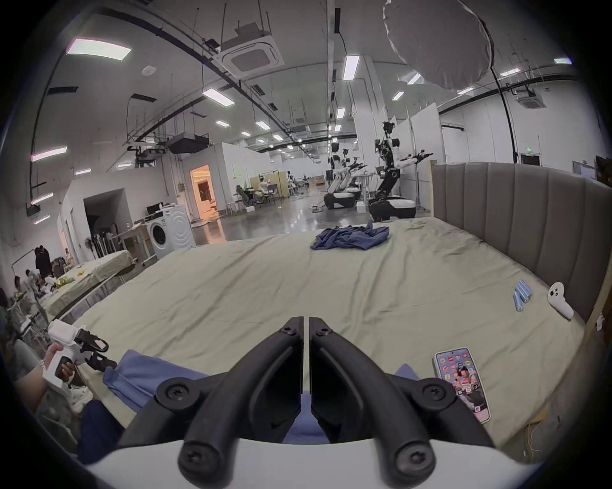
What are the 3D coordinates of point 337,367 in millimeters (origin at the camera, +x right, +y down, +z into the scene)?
(14, 54, 67)

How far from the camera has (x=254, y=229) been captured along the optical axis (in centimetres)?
374.5

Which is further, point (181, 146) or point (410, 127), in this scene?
point (181, 146)

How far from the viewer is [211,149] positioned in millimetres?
6002

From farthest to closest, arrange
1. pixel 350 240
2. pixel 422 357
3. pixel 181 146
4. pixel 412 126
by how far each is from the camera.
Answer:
pixel 181 146
pixel 412 126
pixel 350 240
pixel 422 357

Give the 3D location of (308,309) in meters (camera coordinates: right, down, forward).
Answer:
(0.007, 0.163, 0.438)

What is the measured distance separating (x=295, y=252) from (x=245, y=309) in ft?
1.320

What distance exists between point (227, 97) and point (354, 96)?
160.38 inches

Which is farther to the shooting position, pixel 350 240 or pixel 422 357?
pixel 350 240

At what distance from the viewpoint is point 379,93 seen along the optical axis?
438.8 cm

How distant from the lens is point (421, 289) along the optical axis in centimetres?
41.6

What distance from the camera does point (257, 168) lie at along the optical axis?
713.1 centimetres

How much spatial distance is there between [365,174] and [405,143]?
115.9 cm

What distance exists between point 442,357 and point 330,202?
161.05 inches

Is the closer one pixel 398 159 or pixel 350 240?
pixel 350 240

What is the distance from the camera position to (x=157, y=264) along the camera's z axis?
1.013m

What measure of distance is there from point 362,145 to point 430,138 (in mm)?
3677

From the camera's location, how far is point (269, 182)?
677.7 cm

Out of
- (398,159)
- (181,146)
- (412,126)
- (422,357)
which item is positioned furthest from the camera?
(181,146)

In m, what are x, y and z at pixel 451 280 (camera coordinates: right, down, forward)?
(0.423, 0.105, 0.410)

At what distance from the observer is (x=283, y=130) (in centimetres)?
664.5

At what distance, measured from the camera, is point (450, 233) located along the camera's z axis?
71.1 centimetres

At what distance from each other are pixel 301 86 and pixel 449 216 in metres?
7.538
